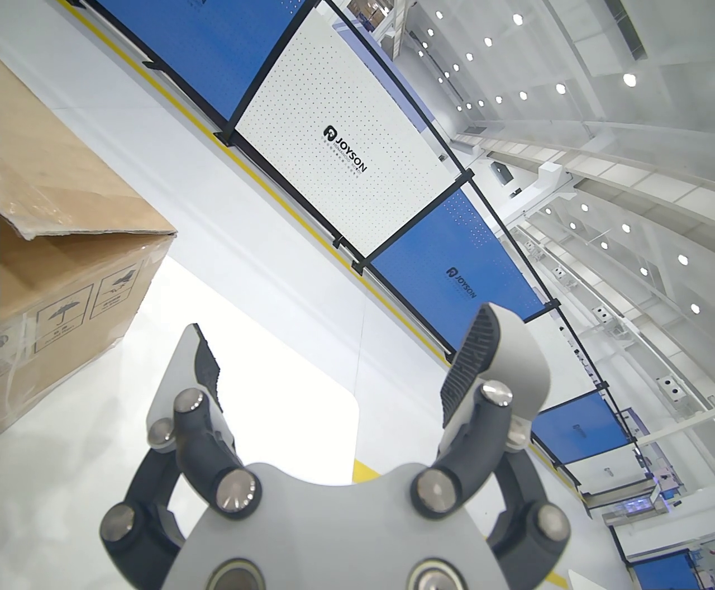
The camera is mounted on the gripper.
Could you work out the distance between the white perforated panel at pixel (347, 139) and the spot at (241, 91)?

Estimated: 0.74 metres.

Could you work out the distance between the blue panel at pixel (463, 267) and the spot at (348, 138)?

Estimated: 1.43 metres.

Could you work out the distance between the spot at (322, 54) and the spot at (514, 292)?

Estimated: 2.33 metres.

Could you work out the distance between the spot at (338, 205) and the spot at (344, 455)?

Estimated: 1.82 metres.

